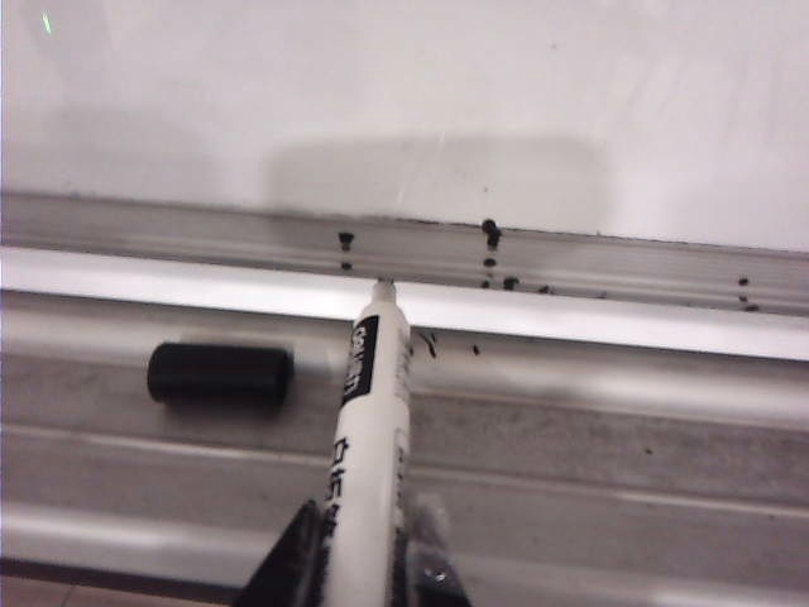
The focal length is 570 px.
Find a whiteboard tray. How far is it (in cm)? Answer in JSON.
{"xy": [632, 419], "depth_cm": 14.4}
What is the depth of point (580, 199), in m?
0.135
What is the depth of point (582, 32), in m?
0.111
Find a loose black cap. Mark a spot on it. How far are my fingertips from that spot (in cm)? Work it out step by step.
Where the fingertips would meet: at (358, 525), depth ≈ 9.6 cm
Loose black cap: at (221, 374), depth ≈ 14.3 cm
Ahead = object depth - fingertip depth = 14.3 - 9.6 = 4.7 cm
Right of the fingertips ≈ -3.8 cm
Down from the fingertips ≈ -1.9 cm
Total distance = sqrt(ahead^2 + right^2 + down^2) = sqrt(4.7^2 + (-3.8)^2 + (-1.9)^2) = 6.3 cm
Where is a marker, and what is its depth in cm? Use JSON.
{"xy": [364, 457], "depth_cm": 10.4}
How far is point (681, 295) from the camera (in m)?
0.143
